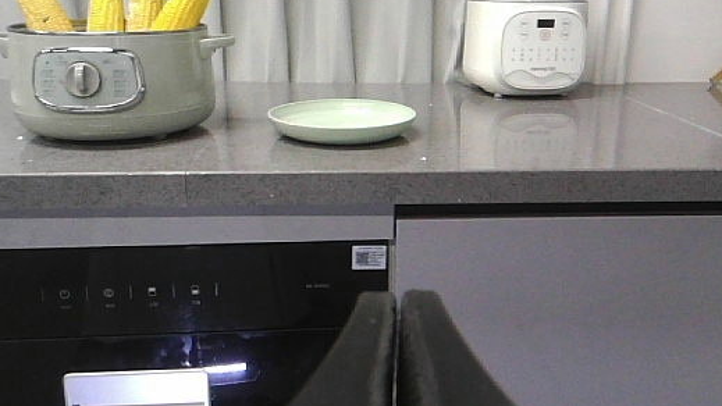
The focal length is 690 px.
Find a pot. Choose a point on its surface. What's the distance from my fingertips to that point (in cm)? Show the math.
Where the fingertips would meet: pixel (401, 341), depth ≈ 12.0 cm
Pot: pixel (84, 86), depth ≈ 77.9 cm
Forward = object depth - fingertip depth = 77.9 - 12.0 = 65.9 cm
Right of the fingertips ≈ -35.5 cm
Down from the fingertips ≈ -12.3 cm
Straight-line distance = sqrt(forward^2 + right^2 + down^2) = sqrt(65.9^2 + (-35.5)^2 + (-12.3)^2) = 75.9 cm
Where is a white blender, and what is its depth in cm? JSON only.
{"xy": [526, 4], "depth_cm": 115.2}
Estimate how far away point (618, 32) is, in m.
1.37
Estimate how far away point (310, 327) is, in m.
0.82
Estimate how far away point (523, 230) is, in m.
0.80
